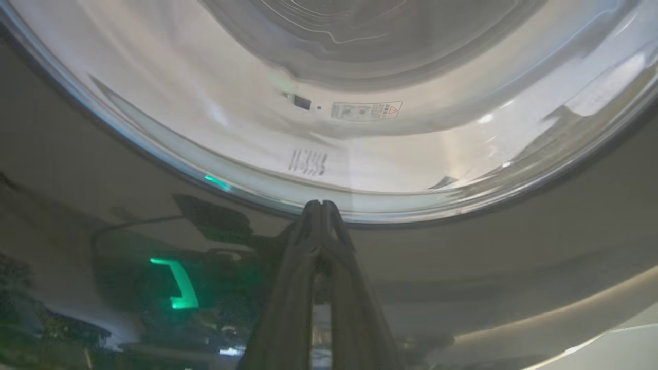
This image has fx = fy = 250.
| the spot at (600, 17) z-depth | 19 cm. |
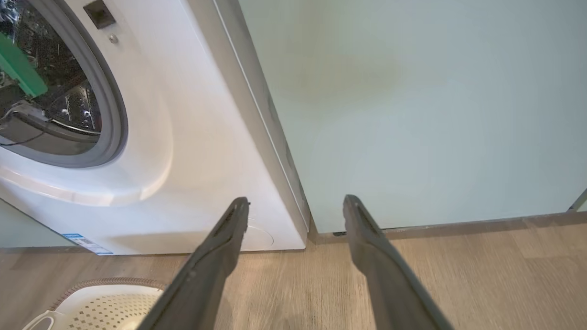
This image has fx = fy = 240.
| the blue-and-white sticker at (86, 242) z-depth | 58 cm. |
